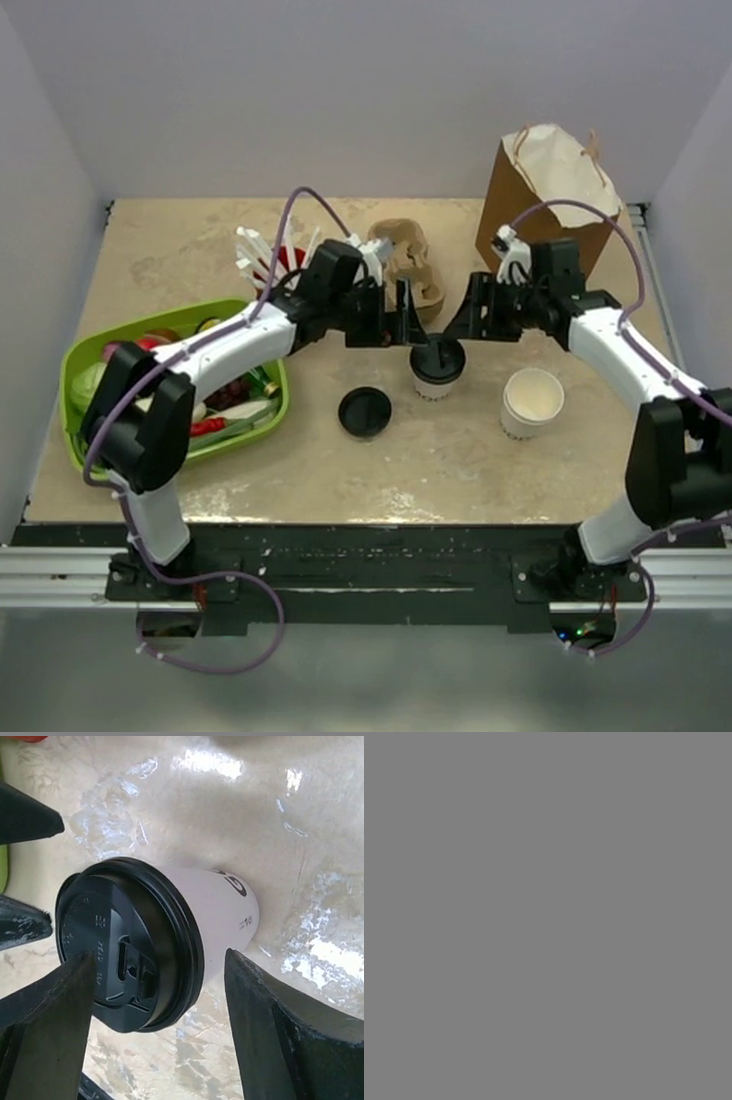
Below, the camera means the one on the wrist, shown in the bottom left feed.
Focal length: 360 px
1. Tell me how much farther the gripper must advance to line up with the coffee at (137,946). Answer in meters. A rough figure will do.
That'd be 0.01 m.
